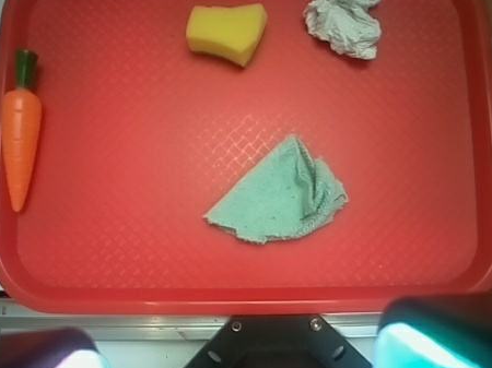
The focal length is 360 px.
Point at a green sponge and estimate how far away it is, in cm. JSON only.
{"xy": [227, 33], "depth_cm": 26.7}
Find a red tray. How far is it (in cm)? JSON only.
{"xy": [461, 273], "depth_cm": 28.7}
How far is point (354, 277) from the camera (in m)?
0.286
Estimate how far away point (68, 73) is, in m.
0.294
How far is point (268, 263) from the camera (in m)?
0.285
